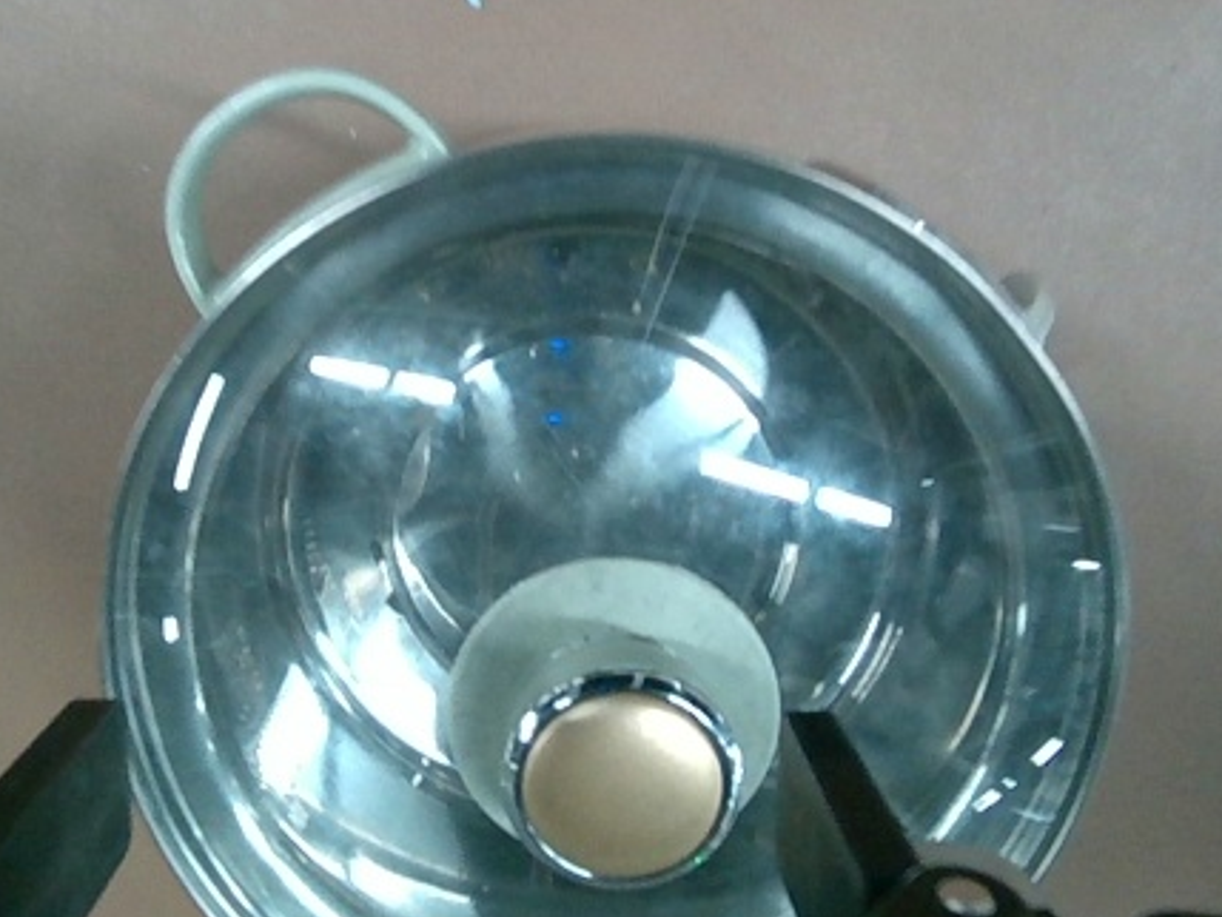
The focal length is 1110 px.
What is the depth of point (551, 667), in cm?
21.2
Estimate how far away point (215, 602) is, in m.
0.28
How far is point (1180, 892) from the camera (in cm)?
40.5
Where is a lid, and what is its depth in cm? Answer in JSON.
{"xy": [702, 360], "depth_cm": 34.1}
